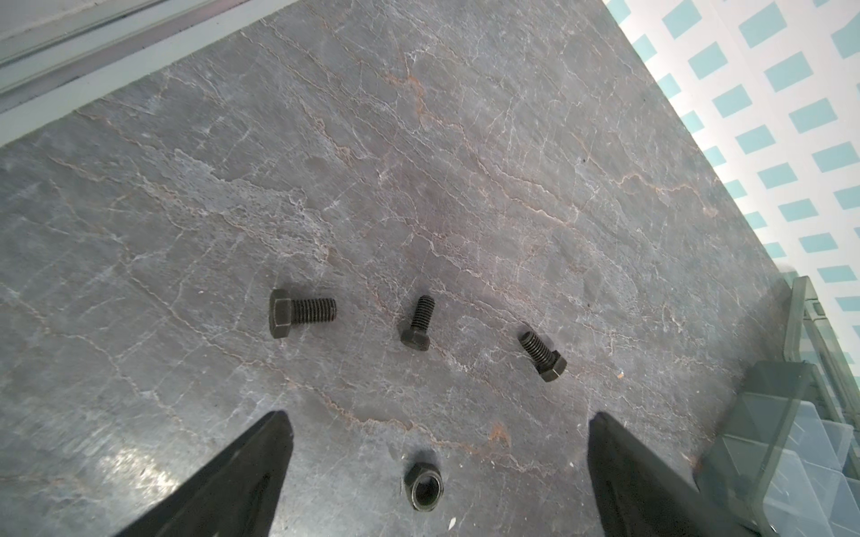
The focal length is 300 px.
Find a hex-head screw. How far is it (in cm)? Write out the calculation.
Pixel: (416, 340)
Edges: (414, 349), (420, 296)
Apparent span = √((420 - 414)² + (349 - 296)²) = 53 px
Real span ≈ 3.3 cm
Depth = focal length · real span / apparent span = 300 · 3.3 / 53 = 18.7 cm
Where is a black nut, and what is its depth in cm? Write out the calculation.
Pixel: (425, 489)
Edges: (406, 491), (442, 482)
Apparent span = √((442 - 406)² + (491 - 482)²) = 37 px
Real span ≈ 2.3 cm
Depth = focal length · real span / apparent span = 300 · 2.3 / 37 = 18.6 cm
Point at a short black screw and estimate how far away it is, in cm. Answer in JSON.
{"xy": [551, 364], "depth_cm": 22.7}
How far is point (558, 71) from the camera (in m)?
0.315
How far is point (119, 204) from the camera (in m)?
0.153
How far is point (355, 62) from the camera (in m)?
0.221
